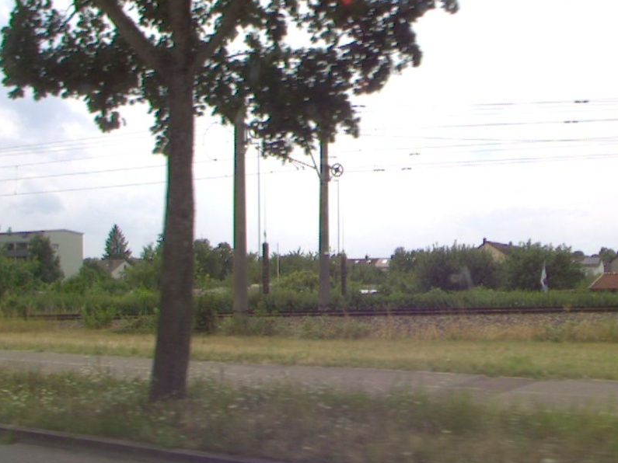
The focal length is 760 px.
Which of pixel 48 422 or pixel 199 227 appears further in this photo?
pixel 199 227

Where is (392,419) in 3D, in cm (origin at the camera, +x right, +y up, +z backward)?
(87, -186, -773)

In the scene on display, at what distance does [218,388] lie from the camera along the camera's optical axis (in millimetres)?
10761

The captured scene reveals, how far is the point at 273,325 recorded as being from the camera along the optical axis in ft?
80.9

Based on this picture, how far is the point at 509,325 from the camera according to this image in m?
21.3

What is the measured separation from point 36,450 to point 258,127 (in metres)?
5.17

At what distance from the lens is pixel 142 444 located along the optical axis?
7613mm

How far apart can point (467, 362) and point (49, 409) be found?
7.14 metres

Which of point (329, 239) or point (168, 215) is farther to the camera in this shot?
point (329, 239)

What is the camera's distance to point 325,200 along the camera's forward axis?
3330 cm

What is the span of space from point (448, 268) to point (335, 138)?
33875 millimetres

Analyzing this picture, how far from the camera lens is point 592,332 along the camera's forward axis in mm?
19898

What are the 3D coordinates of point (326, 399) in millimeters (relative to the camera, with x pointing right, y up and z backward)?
(214, -1909, -8918)

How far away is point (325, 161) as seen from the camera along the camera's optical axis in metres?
33.5

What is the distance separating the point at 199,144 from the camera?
9.63 metres

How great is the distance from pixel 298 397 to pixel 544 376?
474cm

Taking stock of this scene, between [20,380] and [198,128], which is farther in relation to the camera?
[20,380]

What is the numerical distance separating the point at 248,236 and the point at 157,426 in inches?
691

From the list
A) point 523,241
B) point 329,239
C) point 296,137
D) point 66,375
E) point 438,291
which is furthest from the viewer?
point 523,241

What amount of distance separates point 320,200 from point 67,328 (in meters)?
11.6

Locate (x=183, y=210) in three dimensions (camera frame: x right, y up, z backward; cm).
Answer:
(-147, 23, -943)

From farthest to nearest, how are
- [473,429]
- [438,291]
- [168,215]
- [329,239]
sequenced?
1. [438,291]
2. [329,239]
3. [168,215]
4. [473,429]

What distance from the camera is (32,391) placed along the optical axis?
37.8 ft
